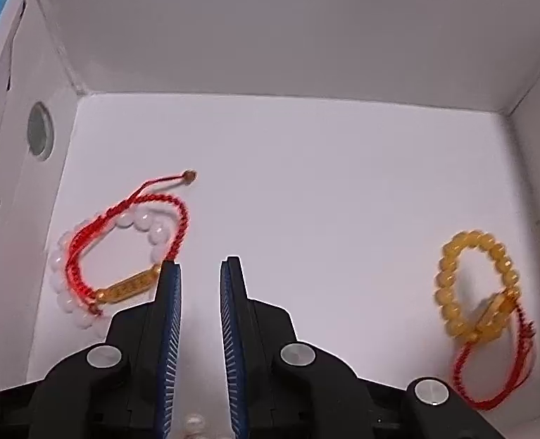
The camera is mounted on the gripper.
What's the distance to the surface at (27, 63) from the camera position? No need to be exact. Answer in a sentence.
The photo places the surface at (27, 63) at a depth of 191 millimeters.
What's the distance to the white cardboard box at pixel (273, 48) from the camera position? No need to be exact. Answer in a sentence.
The photo places the white cardboard box at pixel (273, 48) at a depth of 247 millimeters.
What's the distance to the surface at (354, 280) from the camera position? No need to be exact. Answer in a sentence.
The photo places the surface at (354, 280) at a depth of 247 millimeters.
